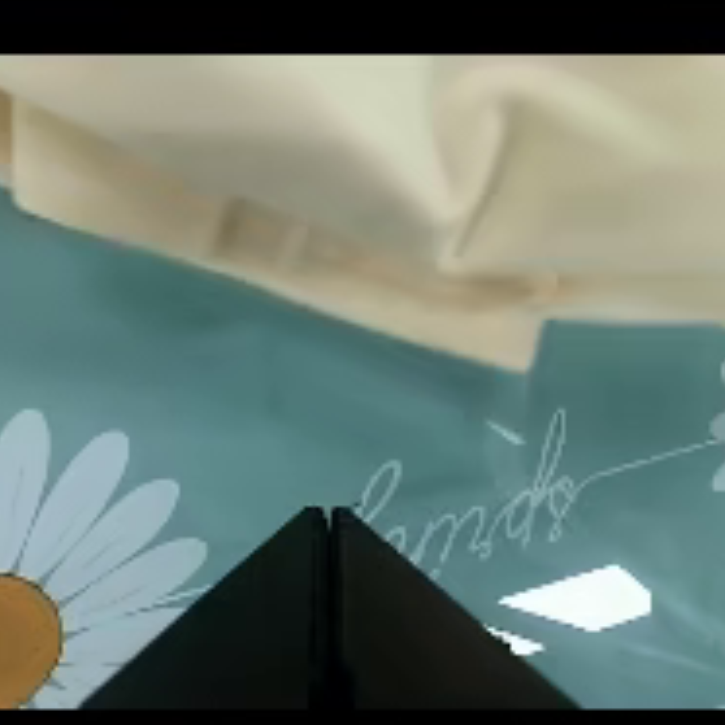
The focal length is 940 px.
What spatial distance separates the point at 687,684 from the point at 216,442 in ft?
0.714

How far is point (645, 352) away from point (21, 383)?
0.674 feet

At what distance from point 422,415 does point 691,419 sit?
0.379 feet

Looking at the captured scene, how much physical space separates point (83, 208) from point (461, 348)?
0.119 metres

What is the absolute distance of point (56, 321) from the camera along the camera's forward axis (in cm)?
22.5

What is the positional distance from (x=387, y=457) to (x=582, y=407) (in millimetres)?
76

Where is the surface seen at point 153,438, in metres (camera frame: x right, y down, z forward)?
(-0.054, 0.020, 0.240)

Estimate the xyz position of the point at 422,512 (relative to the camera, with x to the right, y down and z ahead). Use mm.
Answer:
(18, 46, 285)

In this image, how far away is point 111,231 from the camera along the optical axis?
0.229 m

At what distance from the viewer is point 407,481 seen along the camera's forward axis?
0.281m

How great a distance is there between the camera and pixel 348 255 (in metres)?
0.262

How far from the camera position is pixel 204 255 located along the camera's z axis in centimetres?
24.2

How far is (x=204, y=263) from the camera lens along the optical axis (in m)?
0.242

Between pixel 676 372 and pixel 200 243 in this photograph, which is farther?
pixel 676 372

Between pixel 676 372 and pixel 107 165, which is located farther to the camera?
pixel 676 372

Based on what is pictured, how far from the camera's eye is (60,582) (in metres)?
0.232

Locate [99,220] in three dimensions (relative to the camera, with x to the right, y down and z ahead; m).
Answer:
(-0.064, -0.035, 0.227)

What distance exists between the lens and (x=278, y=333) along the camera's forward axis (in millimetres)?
255

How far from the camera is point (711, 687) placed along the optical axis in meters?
0.360
